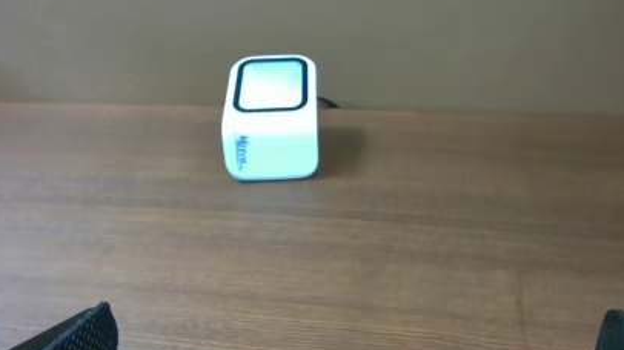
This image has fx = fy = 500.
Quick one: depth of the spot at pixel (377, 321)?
The depth of the spot at pixel (377, 321) is 32.6 cm.

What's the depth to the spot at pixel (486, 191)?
The distance from the camera to the spot at pixel (486, 191) is 44.8 cm.

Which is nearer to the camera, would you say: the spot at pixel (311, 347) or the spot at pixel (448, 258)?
Of the spot at pixel (311, 347) and the spot at pixel (448, 258), the shallower in depth is the spot at pixel (311, 347).

